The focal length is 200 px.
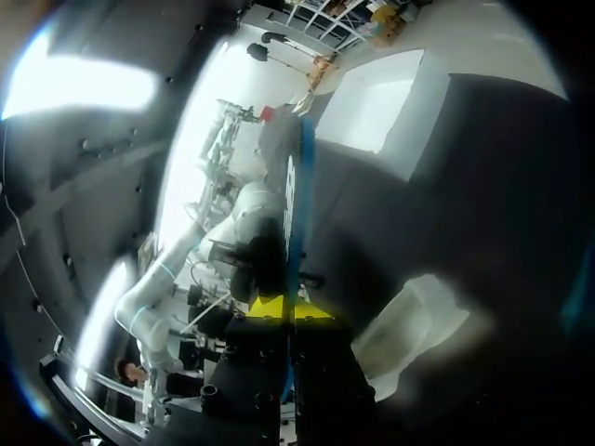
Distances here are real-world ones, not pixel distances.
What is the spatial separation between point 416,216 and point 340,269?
222 millimetres

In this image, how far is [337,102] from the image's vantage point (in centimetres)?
54.7

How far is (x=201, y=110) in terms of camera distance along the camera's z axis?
3472 millimetres

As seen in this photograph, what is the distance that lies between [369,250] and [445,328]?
237 mm

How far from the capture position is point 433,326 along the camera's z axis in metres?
0.156

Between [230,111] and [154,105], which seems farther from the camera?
[154,105]

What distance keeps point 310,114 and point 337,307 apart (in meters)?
1.060

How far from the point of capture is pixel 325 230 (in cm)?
56.1

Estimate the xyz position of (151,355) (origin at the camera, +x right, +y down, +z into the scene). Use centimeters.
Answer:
(-51.1, 47.4, 45.6)

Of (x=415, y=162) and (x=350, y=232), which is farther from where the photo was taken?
(x=350, y=232)

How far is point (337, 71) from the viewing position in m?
3.038

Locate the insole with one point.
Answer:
[299, 205]

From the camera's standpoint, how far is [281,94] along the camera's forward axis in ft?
12.283

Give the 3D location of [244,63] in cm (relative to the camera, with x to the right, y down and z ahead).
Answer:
(-105.5, -358.8, 317.6)

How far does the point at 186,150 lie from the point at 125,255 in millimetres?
2787

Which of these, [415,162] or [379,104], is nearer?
[415,162]

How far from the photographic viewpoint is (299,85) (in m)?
3.728

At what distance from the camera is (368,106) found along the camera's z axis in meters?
0.492
